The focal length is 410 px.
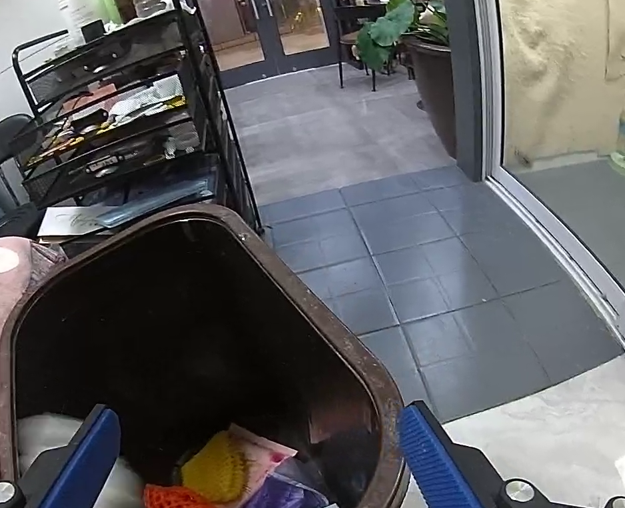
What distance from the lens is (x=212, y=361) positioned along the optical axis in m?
0.41

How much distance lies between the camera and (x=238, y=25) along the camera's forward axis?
366.9 cm

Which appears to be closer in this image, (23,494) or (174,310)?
(23,494)

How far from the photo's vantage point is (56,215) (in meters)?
0.68

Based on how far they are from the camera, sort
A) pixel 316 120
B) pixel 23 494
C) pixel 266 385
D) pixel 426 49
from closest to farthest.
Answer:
pixel 23 494 < pixel 266 385 < pixel 426 49 < pixel 316 120

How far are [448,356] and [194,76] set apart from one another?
80.9 cm

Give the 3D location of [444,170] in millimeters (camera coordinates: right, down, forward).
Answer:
(556, -356, 1636)

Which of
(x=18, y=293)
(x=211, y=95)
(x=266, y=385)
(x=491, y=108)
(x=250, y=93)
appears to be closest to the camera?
(x=18, y=293)

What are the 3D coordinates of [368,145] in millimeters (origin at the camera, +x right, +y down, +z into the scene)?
(314, -592, 2181)

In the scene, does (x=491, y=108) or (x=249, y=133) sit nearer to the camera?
(x=491, y=108)

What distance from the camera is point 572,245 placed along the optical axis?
1067 millimetres

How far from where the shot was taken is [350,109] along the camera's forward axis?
2726mm

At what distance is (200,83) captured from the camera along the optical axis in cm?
66.2

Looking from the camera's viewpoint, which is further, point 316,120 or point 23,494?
point 316,120

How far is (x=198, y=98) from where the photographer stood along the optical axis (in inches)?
25.16

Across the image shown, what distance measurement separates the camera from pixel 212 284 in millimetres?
353

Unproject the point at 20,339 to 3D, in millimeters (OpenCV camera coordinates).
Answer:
(-219, 60, 248)

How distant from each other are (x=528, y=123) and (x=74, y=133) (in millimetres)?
1415

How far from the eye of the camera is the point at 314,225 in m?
1.49

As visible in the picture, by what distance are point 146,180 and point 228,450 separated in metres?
0.58

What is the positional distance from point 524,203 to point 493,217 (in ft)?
0.44

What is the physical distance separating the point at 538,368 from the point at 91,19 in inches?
49.80

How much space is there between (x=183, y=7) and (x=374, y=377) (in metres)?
0.72
